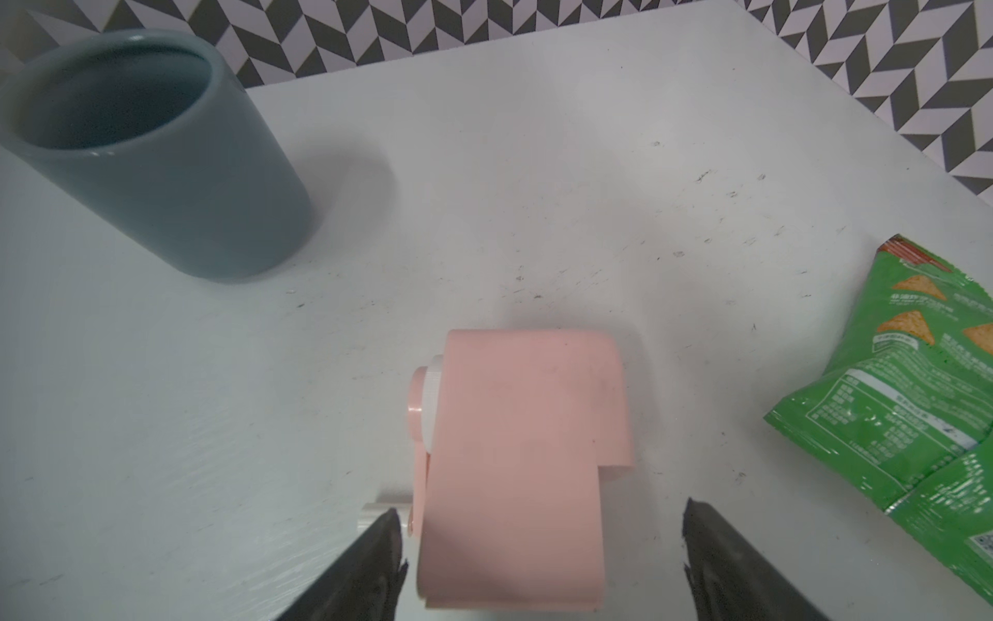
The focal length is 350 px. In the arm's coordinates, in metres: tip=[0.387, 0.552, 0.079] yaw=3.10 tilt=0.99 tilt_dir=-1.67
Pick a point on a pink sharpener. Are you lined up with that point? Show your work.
Pink sharpener: pixel (521, 430)
Spot straight below the gripper: (533, 523)
Offset right in the image ≈ -0.004 m
Offset up in the image ≈ 0.023 m
Image right, in the arm's axes = (cos(yaw), sin(yaw)) = (cos(3.10), sin(3.10)) = (-0.999, 0.042)
Image up, in the arm's axes = (-sin(yaw), cos(yaw)) = (-0.042, -0.999)
Move = offset right * image right + offset up * image up = -0.004 * (-0.999, 0.042) + 0.023 * (-0.042, -0.999) = (0.003, -0.023) m
Target = tip + move = (0.387, 0.552) + (0.003, -0.023) = (0.390, 0.529) m
Length of the move = sqrt(0.003^2 + (-0.023)^2) = 0.023 m
Lined up (within 0.02 m)? 0.023 >= 0.02, so no
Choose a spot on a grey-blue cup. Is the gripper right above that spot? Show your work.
Grey-blue cup: pixel (177, 188)
Spot straight below the gripper: (533, 523)
Offset right in the image ≈ -0.146 m
Offset up in the image ≈ 0.110 m
Image right, in the arm's axes = (cos(yaw), sin(yaw)) = (cos(3.10), sin(3.10)) = (-0.999, 0.042)
Image up, in the arm's axes = (-sin(yaw), cos(yaw)) = (-0.042, -0.999)
Move = offset right * image right + offset up * image up = -0.146 * (-0.999, 0.042) + 0.110 * (-0.042, -0.999) = (0.141, -0.116) m
Target = tip + move = (0.387, 0.552) + (0.141, -0.116) = (0.528, 0.436) m
Length of the move = sqrt(0.141^2 + (-0.116)^2) = 0.183 m
Lined up (within 0.02 m)? 0.183 >= 0.02, so no
